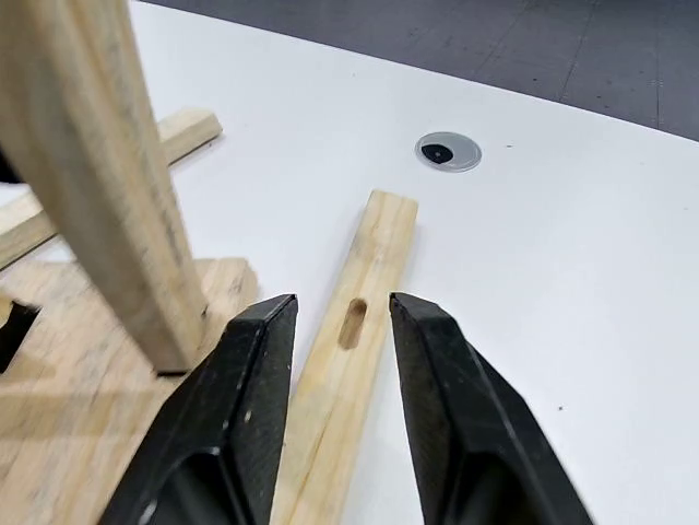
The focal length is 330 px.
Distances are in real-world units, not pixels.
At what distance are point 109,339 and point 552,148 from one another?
34.7cm

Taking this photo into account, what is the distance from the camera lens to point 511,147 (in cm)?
28.7

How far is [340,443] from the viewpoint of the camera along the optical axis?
0.457ft

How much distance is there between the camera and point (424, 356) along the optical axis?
0.068m

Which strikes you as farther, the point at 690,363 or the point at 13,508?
the point at 690,363

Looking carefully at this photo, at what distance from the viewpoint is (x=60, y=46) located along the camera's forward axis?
6.2 cm

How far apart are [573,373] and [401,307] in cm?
14.6

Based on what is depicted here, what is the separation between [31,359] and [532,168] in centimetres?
34.5

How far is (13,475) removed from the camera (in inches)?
5.04

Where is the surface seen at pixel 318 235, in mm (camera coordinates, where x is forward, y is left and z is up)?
(226, 20, 32)

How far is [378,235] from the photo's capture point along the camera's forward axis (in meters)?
0.202

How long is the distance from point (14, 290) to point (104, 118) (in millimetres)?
166

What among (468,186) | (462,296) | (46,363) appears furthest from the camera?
(468,186)

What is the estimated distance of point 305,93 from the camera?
333mm

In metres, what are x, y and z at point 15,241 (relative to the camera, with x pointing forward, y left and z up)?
(0.207, 0.209, 0.026)

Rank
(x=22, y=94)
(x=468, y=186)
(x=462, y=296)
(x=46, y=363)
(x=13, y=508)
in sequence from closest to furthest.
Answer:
(x=22, y=94) → (x=13, y=508) → (x=46, y=363) → (x=462, y=296) → (x=468, y=186)

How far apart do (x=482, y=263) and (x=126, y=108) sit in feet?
0.651

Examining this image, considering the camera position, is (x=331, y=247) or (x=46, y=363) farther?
(x=331, y=247)

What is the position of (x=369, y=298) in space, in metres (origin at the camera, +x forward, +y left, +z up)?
(0.179, -0.012, -0.008)

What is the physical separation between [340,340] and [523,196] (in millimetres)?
188

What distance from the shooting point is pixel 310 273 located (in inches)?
8.28

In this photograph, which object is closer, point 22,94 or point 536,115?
point 22,94

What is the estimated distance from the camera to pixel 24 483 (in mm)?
126
